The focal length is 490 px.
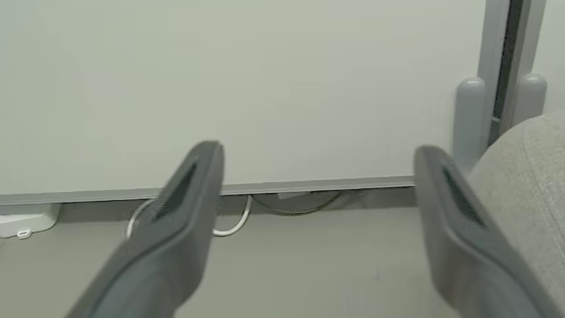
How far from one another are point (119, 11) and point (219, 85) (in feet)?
0.50

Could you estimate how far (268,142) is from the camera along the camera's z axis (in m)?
0.71

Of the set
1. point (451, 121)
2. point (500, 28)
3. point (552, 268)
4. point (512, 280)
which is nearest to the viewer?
point (512, 280)

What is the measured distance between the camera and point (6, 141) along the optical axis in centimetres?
73.9

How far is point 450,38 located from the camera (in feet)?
1.97

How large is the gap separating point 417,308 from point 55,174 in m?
0.57

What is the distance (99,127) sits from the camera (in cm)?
71.5

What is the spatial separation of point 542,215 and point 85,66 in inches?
22.98

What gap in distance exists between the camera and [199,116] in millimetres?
692

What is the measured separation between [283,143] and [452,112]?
247 mm

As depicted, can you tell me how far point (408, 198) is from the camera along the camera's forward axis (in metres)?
0.81

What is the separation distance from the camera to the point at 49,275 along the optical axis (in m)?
0.76

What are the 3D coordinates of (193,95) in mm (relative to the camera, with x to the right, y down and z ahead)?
(-122, -88, 673)

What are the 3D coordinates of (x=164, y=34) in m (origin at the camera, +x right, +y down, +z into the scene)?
(-0.150, -0.160, 0.623)

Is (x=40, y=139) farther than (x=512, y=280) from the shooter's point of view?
Yes

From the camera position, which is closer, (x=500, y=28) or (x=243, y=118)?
(x=500, y=28)

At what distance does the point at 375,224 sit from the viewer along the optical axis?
769mm

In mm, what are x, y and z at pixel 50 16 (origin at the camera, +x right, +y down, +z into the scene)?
(-291, -180, 620)

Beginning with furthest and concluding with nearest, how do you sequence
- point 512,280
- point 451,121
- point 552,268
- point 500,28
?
1. point 451,121
2. point 500,28
3. point 552,268
4. point 512,280

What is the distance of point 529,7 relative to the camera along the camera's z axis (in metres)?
0.57

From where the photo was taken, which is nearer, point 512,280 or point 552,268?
point 512,280

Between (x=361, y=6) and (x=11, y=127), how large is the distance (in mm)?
528

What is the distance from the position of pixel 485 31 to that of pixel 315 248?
396mm
